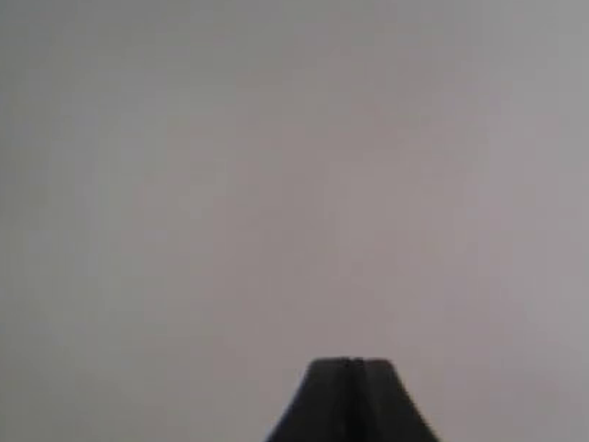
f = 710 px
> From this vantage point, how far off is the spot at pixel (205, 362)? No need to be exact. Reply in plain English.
0.57 meters.
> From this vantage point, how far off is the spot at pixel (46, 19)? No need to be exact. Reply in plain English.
0.52 meters.
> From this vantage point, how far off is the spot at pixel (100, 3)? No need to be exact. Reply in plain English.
0.51 meters.
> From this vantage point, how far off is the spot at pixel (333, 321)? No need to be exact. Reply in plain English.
0.56 meters.
